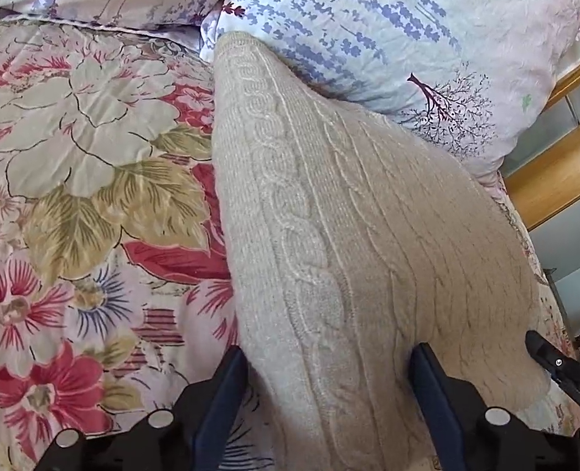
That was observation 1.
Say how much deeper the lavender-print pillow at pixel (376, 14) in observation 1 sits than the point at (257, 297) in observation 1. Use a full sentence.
Along the optical axis, the lavender-print pillow at pixel (376, 14) in observation 1 is offset behind the point at (257, 297) in observation 1 by 10.6 centimeters.
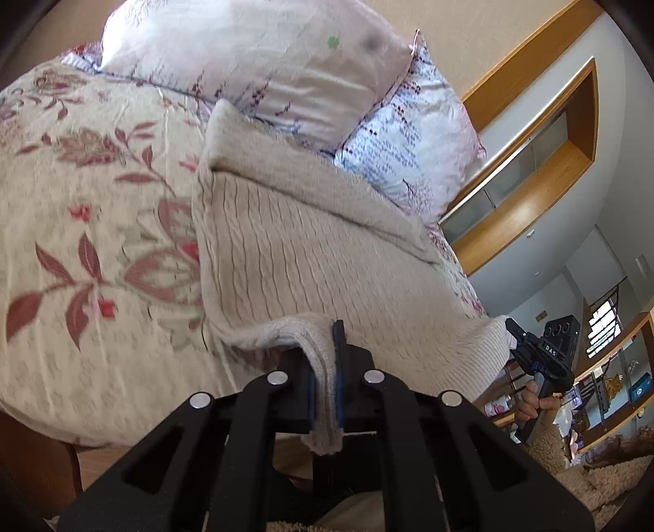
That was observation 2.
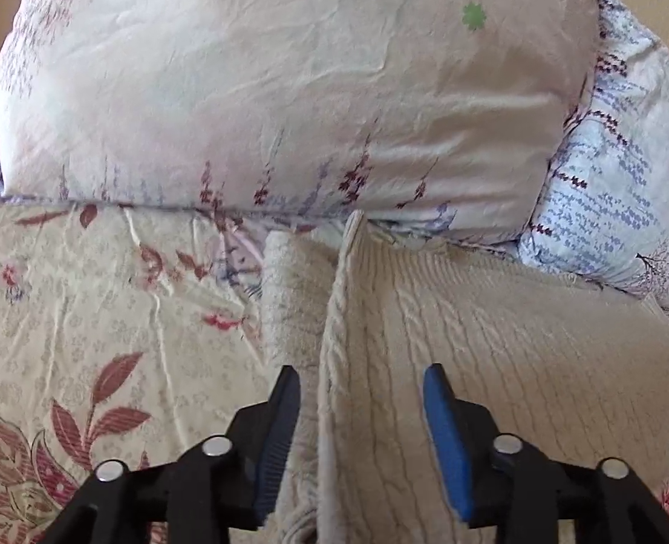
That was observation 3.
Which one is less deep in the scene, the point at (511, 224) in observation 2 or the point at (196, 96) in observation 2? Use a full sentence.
Between the point at (196, 96) in observation 2 and the point at (511, 224) in observation 2, the nearer to the camera turns out to be the point at (196, 96) in observation 2.
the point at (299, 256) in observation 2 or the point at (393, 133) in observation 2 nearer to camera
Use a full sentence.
Weighing the point at (299, 256) in observation 2 against the point at (393, 133) in observation 2 for camera distance, the nearer is the point at (299, 256) in observation 2.
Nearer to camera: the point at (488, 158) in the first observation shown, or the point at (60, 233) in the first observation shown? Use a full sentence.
Between the point at (488, 158) in the first observation shown and the point at (60, 233) in the first observation shown, the one more in the foreground is the point at (60, 233) in the first observation shown.
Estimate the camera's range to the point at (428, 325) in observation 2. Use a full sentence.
The camera depth at the point at (428, 325) in observation 2 is 30.6 centimeters.
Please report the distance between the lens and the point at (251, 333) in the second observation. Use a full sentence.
From the lens, the point at (251, 333) in the second observation is about 12.2 centimeters away.
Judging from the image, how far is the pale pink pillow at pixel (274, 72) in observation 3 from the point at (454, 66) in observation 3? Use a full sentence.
Going straight from the pale pink pillow at pixel (274, 72) in observation 3 to the point at (454, 66) in observation 3 covers 12.4 centimeters.
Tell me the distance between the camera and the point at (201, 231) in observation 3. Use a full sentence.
Relative to the camera, the point at (201, 231) in observation 3 sits at a depth of 24.8 centimeters.
